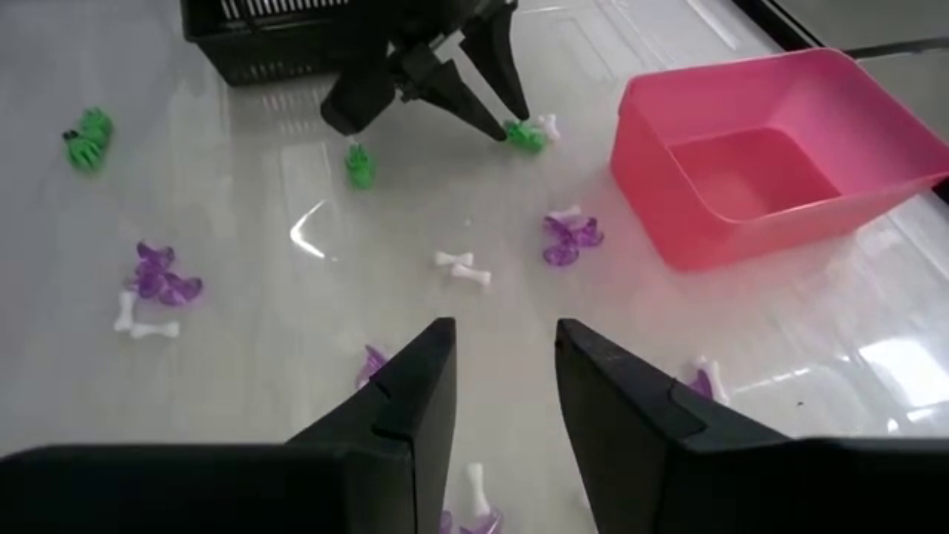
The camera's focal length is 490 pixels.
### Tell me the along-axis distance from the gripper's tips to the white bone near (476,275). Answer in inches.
7.4 in

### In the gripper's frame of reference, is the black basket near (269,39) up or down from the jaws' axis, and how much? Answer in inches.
3.4 in up

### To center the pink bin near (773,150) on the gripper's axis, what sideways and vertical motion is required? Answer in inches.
9.0 in to the right, then 0.2 in up

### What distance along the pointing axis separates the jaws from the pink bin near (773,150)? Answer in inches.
11.7 in

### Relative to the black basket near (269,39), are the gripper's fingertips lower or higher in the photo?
lower

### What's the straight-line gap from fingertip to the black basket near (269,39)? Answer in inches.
13.6 in

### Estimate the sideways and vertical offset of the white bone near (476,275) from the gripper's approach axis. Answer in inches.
0.3 in to the left, then 2.3 in down

